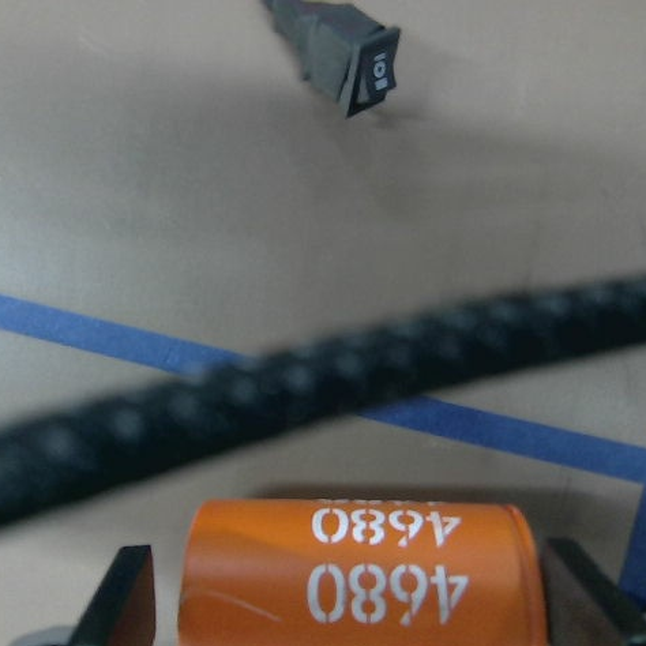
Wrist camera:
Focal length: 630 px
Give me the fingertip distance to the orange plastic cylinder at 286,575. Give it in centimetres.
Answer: 2.6 cm
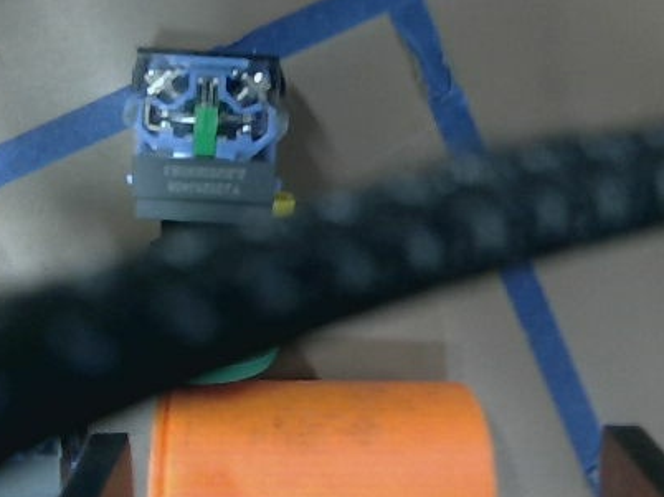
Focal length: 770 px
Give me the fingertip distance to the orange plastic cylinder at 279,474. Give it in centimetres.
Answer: 3.3 cm
